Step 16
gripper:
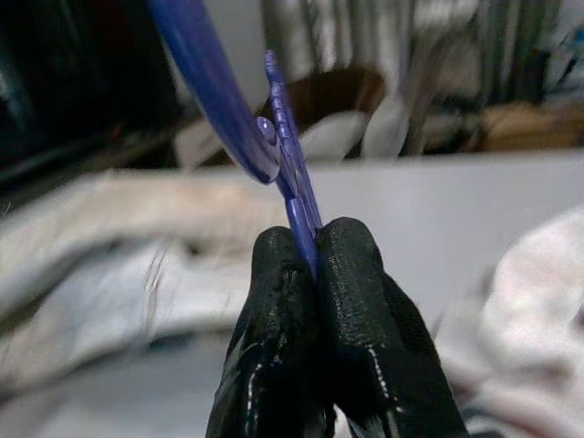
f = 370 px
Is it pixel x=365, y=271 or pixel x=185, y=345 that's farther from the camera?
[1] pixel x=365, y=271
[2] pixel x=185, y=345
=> 2
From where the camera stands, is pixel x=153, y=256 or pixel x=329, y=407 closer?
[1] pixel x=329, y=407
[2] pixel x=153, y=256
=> 1
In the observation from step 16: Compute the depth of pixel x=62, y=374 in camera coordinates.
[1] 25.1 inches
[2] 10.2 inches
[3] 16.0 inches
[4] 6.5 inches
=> 2
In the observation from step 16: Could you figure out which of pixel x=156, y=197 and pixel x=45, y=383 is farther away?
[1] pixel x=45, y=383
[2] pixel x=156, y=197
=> 2
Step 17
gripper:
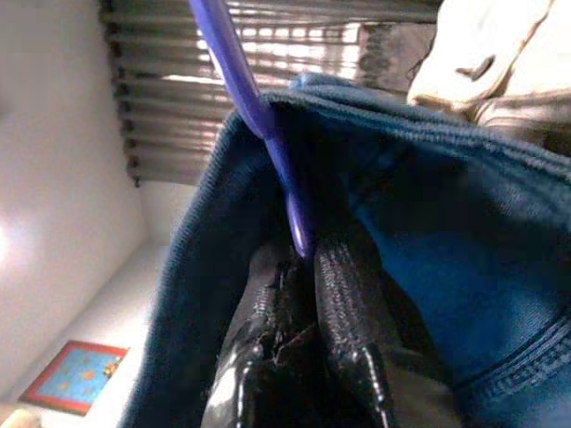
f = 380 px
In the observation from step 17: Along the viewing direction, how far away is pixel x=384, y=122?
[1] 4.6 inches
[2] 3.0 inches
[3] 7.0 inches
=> 2
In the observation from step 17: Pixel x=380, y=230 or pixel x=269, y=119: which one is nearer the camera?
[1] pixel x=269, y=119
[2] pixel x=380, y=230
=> 1
